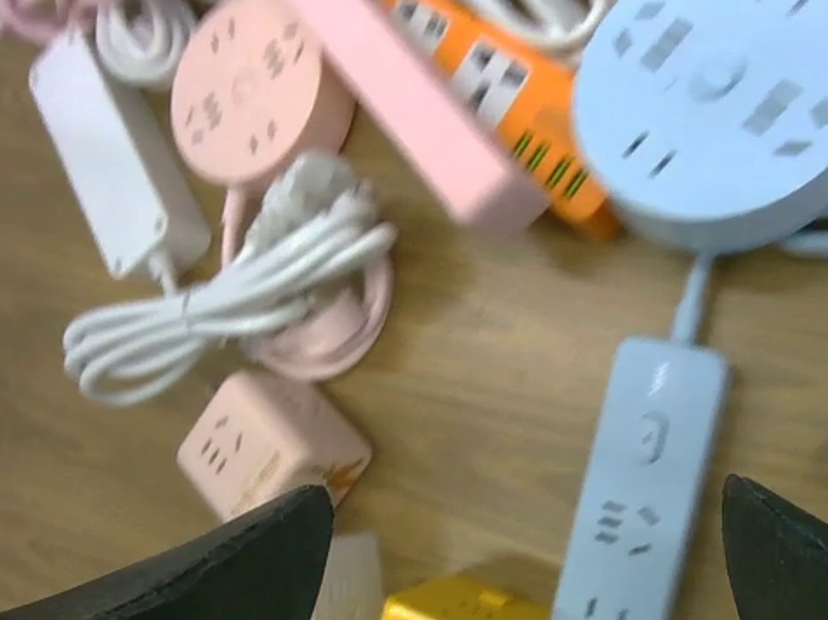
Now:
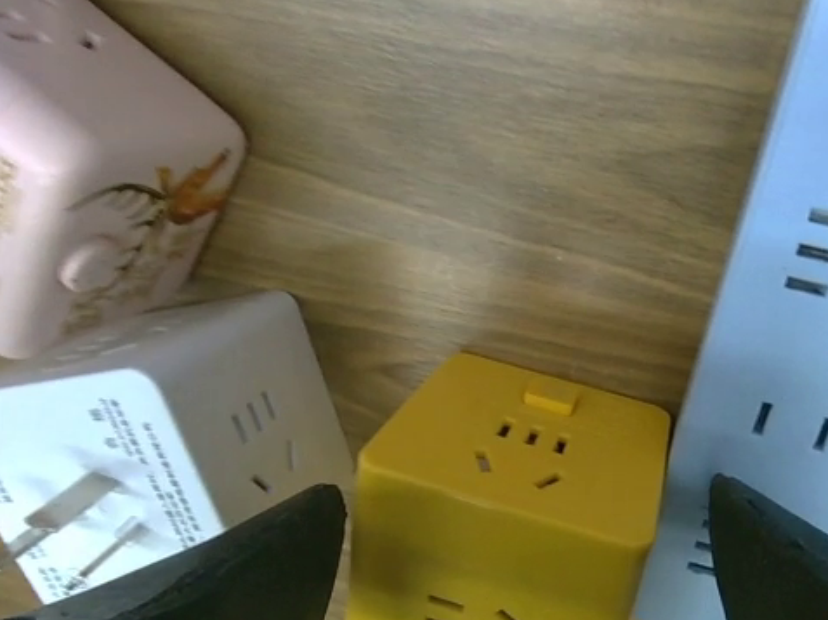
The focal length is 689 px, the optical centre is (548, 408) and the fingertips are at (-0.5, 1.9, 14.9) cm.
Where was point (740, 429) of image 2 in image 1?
[581, 614]
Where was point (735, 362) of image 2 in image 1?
[577, 576]
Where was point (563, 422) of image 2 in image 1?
[496, 608]
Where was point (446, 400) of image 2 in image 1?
[438, 588]
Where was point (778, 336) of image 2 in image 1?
[596, 562]
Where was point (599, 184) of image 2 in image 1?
[531, 488]
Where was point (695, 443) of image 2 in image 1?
out of view
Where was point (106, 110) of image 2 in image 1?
[318, 436]
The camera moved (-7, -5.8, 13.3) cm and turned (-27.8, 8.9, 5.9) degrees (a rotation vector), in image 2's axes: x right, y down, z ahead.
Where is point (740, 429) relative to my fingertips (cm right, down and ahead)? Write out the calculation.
Same point in image 1: (581, 614)
Lens distortion: small
Without the rotation = (581, 614) rotated by (27.8, -8.9, -5.9) degrees = (475, 273)
Parallax in x = 475 − 740 = -265 px
Pixels from centre = 475 − 548 = -73 px
Depth = (focal length × move right − pixels from centre × move ahead) ÷ parallax = (689 × (-7) − (-73) × 13.3) ÷ (-265) = (-4823 − (-970.9)) ÷ (-265) = -3852.1 ÷ (-265) = 14.5 cm
Right of the camera = (x − centre x) × depth ÷ focal length = (740 − 548) × 14.5 ÷ 689 = 4.0 cm
Down from the camera = (y − centre y) × depth ÷ focal length = (429 − 408) × 14.5 ÷ 689 = 0.4 cm
Offset = (right, down, depth) − fingertips = (4.0, 0.4, 14.5) − (-0.5, 1.9, 14.9) = (4.5, -1.5, -0.4) cm
Between the fingers? maybe
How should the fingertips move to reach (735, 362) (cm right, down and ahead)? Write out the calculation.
Same point in image 1: (577, 576)
Lens distortion: small
Without the rotation = (577, 576) rotated by (27.8, -8.9, -5.9) degrees = (467, 237)
Parallax in x = 467 − 735 = -268 px
Pixels from centre = 467 − 548 = -81 px
Depth = (focal length × move right − pixels from centre × move ahead) ÷ parallax = (689 × (-7) − (-81) × 13.3) ÷ (-268) = (-4823 − (-1077.3)) ÷ (-268) = -3745.7 ÷ (-268) = 14.0 cm
Right of the camera = (x − centre x) × depth ÷ focal length = (735 − 548) × 14.0 ÷ 689 = 3.8 cm
Down from the camera = (y − centre y) × depth ÷ focal length = (362 − 408) × 14.0 ÷ 689 = -0.9 cm
Offset = (right, down, depth) − fingertips = (3.8, -0.9, 14.0) − (-0.5, 1.9, 14.9) = (4.3, -2.8, -0.9) cm
Between the fingers? no
